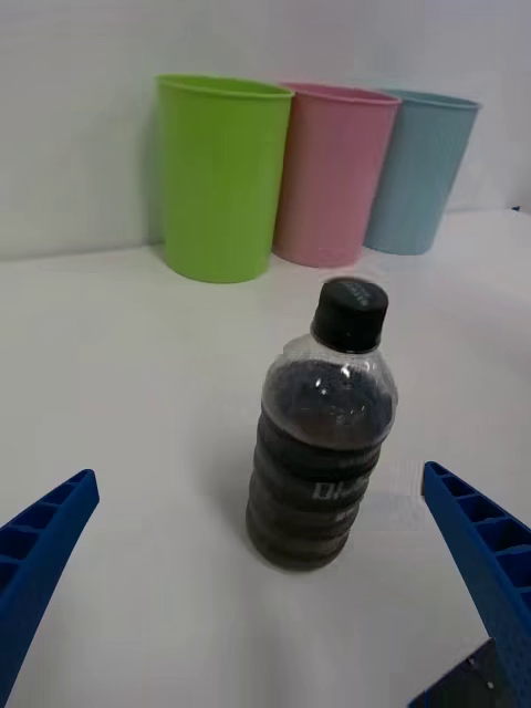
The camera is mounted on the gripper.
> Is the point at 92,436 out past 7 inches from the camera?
yes
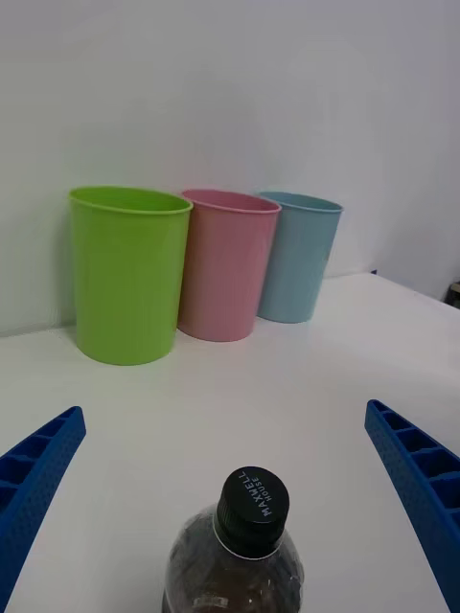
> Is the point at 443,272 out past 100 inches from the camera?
no
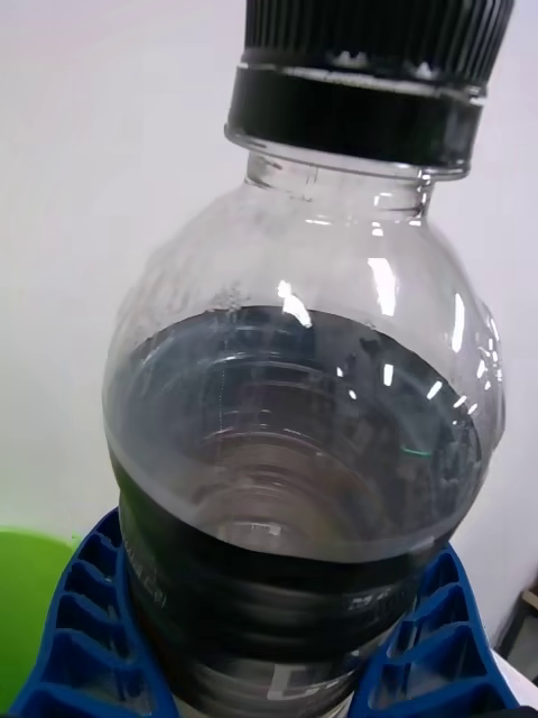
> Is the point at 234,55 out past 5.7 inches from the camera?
yes
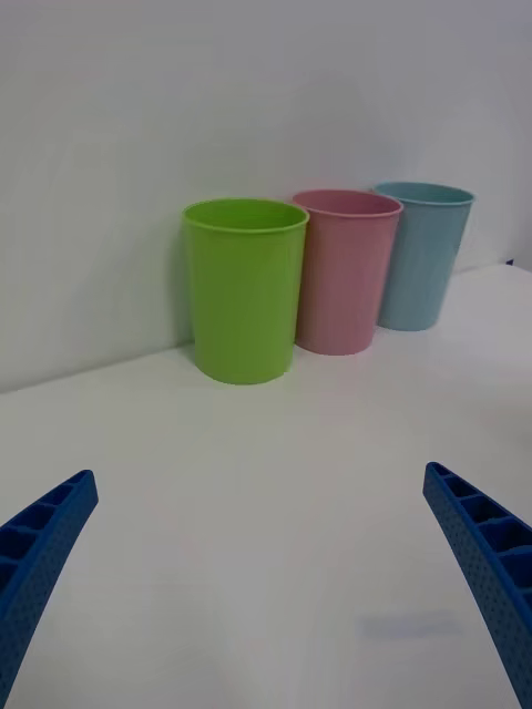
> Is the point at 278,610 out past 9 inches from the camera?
yes
